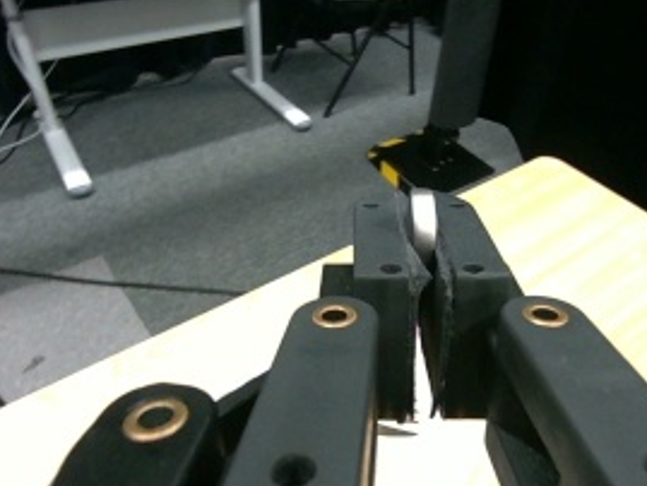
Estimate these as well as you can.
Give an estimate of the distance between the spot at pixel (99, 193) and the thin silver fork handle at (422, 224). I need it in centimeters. approximately 171.6 centimeters
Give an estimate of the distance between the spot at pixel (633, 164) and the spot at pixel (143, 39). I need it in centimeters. approximately 162.6 centimeters
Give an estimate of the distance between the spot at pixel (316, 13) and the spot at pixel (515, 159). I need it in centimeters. approximately 117.9 centimeters
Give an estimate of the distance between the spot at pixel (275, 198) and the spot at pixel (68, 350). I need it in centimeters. approximately 71.6 centimeters
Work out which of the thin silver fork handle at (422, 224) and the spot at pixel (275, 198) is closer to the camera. the thin silver fork handle at (422, 224)
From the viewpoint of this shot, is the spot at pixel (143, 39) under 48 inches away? no
